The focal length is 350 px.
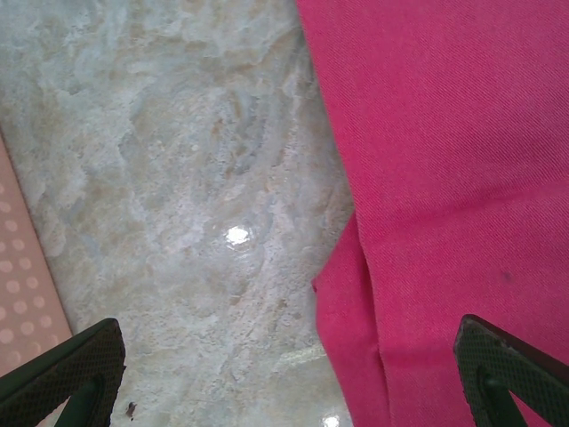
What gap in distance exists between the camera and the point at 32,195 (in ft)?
0.903

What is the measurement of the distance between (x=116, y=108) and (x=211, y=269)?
14.2 centimetres

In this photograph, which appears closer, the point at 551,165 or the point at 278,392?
the point at 551,165

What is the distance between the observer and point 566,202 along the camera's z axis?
7.71 inches

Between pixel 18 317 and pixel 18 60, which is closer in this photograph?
pixel 18 317

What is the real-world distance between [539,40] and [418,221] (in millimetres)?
128

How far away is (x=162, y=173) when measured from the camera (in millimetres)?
258

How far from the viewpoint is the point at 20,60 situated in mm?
276

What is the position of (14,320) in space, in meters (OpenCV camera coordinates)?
(-0.177, 0.068, 0.226)

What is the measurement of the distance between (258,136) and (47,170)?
0.172 metres

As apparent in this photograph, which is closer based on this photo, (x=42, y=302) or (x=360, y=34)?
(x=360, y=34)

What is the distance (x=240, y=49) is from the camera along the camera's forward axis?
0.248m

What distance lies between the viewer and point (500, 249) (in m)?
0.200

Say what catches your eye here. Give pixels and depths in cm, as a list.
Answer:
- marbled grey table (178,178): 25.6 cm
- bench (178,160): 25.6 cm

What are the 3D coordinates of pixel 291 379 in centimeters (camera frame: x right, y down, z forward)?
(0.5, 11.4, 24.4)

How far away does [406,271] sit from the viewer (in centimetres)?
20.7

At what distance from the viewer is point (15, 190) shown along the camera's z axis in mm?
267

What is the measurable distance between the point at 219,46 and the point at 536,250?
24.4 centimetres
